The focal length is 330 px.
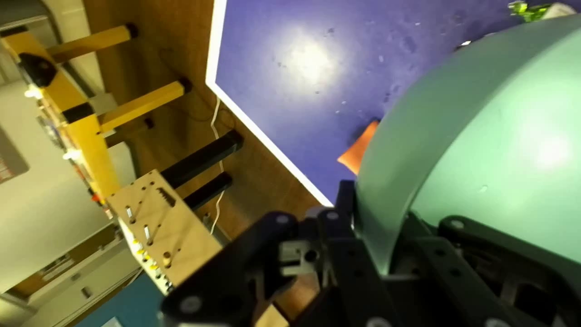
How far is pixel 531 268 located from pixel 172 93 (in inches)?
99.35

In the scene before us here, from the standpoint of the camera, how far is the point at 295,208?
237.7cm

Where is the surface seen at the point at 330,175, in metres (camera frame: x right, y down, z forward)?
(0.054, 0.017, 0.489)

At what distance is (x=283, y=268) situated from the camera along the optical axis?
12.3 centimetres

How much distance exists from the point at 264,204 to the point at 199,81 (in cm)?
105.9

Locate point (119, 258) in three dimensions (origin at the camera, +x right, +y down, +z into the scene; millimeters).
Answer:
(-2954, 1593, 5649)

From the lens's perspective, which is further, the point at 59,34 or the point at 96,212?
the point at 96,212

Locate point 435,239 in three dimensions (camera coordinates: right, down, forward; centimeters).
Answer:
(4.4, 2.3, 10.4)

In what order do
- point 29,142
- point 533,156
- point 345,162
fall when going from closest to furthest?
point 533,156
point 345,162
point 29,142

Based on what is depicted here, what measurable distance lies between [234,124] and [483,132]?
223.0cm

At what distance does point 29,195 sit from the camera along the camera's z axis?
367.2 centimetres

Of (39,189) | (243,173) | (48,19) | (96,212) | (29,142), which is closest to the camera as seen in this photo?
(243,173)

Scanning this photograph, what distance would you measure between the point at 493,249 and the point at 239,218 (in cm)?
324.6

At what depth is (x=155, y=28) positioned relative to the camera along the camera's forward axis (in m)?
2.364

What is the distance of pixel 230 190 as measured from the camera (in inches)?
119.50

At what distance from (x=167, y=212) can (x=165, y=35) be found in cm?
123.4

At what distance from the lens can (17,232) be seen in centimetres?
380.9

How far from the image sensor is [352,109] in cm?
39.2

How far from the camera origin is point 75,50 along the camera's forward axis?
2344 mm

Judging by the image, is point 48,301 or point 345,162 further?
point 48,301

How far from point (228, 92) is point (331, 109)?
22.5 cm

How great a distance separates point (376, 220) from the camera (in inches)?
4.81

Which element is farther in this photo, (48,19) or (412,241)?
(48,19)
